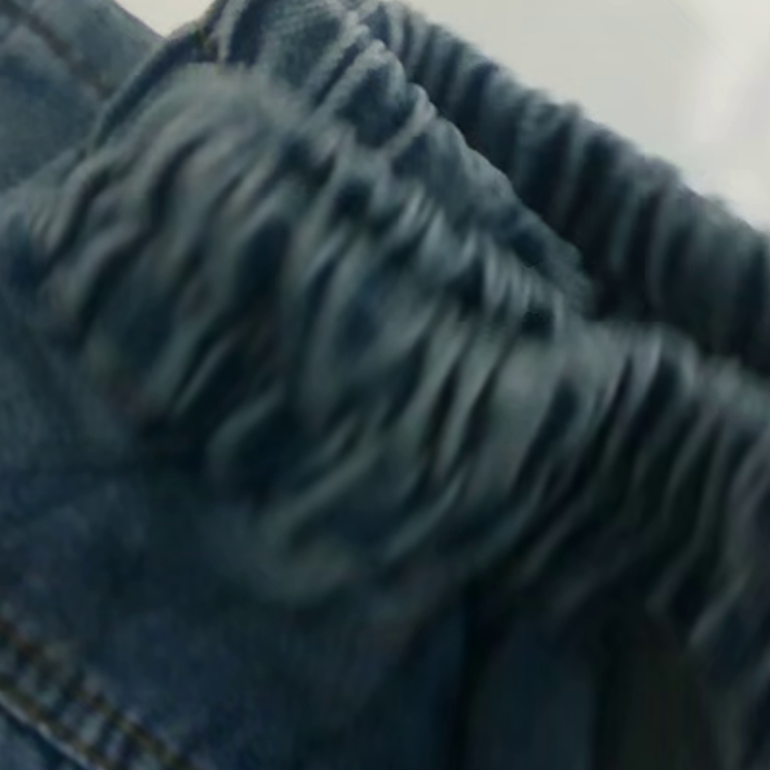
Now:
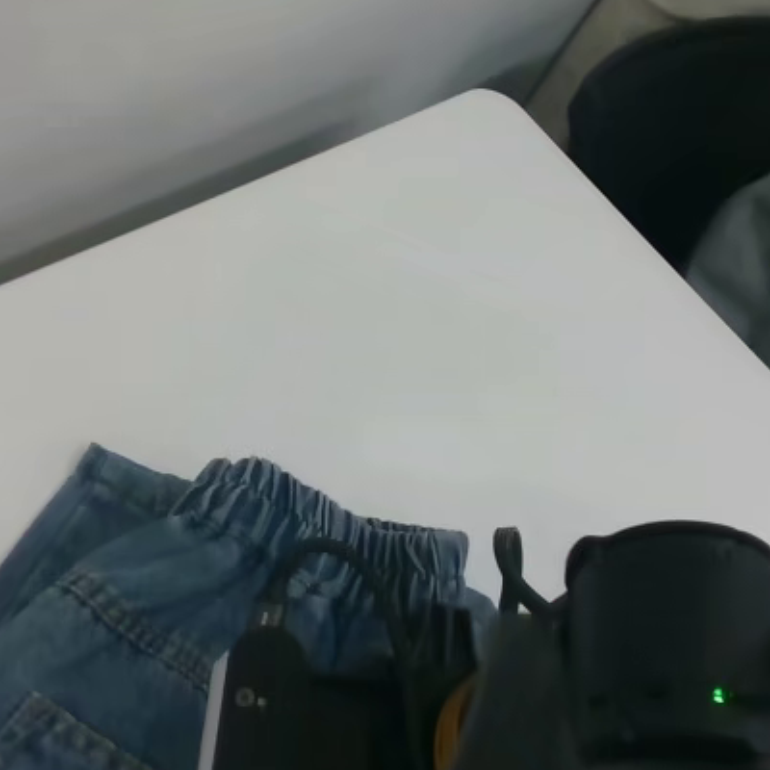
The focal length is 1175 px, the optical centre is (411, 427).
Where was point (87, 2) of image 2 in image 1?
out of view
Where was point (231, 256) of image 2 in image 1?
out of view
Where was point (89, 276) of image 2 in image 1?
out of view
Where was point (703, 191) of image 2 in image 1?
out of view
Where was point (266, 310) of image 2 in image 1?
out of view
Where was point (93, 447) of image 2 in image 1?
out of view
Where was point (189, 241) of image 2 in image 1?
out of view
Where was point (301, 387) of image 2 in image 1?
out of view
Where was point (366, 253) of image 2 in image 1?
out of view
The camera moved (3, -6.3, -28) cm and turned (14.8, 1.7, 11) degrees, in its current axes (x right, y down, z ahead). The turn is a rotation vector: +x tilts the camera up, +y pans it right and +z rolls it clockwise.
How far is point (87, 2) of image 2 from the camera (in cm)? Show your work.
Same point in image 1: out of view, so can't triangulate
Depth ≈ 55.3 cm
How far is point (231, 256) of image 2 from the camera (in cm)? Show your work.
Same point in image 1: out of view, so can't triangulate
Depth ≈ 62.2 cm
